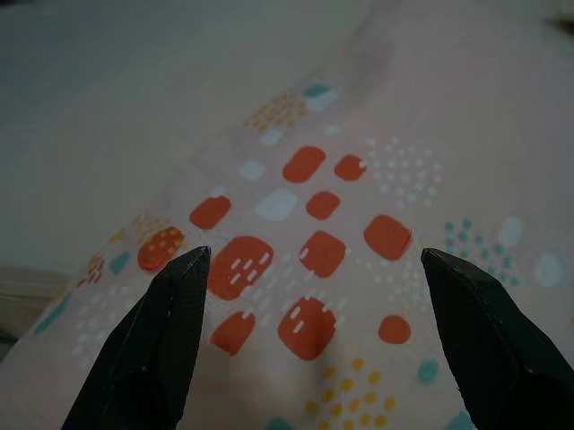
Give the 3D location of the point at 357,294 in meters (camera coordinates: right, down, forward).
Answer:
(0.046, 0.055, 0.240)

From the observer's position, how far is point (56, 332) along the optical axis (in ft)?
0.843

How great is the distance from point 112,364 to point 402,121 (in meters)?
0.288

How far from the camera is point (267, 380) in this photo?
0.756 ft

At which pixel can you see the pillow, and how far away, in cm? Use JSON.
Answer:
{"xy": [314, 180], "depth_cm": 27.5}

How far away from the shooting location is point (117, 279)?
26.2cm

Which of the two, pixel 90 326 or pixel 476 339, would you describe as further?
pixel 90 326

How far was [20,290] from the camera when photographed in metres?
0.407

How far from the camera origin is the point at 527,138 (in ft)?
1.022

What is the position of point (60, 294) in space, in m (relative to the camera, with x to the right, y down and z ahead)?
(-0.182, 0.067, 0.291)

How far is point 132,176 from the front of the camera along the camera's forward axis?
44.2cm

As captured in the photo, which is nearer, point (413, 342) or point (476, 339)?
point (476, 339)

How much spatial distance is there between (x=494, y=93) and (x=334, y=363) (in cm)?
28.0

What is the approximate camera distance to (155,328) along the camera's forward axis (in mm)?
74

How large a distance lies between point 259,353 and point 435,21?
377mm

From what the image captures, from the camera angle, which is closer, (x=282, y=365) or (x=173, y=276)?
(x=173, y=276)

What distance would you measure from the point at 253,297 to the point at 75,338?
0.410ft

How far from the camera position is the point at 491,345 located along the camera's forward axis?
7.4 cm
